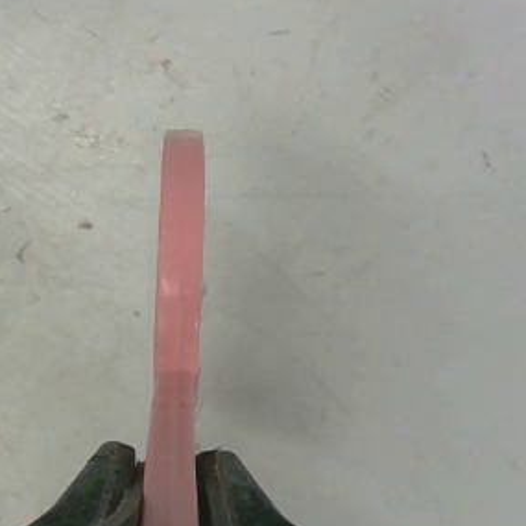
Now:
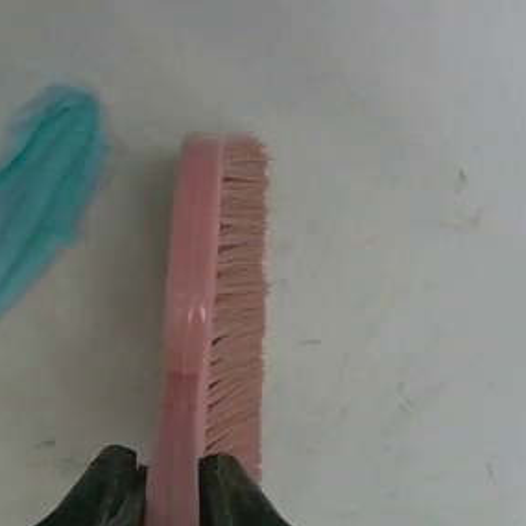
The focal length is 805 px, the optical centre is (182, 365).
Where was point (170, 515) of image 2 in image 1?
moved
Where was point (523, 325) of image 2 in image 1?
[497, 18]
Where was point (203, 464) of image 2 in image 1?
on the gripper
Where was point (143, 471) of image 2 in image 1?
on the gripper
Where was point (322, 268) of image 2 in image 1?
out of view
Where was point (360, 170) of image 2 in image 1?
out of view
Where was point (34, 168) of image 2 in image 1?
out of view
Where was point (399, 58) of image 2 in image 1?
out of view
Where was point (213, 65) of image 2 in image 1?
out of view
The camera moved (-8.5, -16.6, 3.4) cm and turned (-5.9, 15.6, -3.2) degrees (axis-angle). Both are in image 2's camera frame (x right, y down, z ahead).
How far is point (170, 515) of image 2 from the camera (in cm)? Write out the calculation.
Match in image 1: it moved, so can't triangulate
Depth ≈ 11.6 cm
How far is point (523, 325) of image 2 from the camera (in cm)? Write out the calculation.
Match in image 1: (497, 18)
Lens distortion: small
Without the rotation = (497, 18) rotated by (5.9, -15.6, 3.2) degrees = (293, -45)
Parallax in y = -45 - 325 = -370 px
Pixels from centre = -45 - 365 = -410 px
Depth = (focal length × move down - pixels from centre × move ahead) / parallax = (805 × (-16.6) - (-410) × 3.4) / (-370) = (-13363 - (-1394)) / (-370) = -11969 / (-370) = 32.3 cm
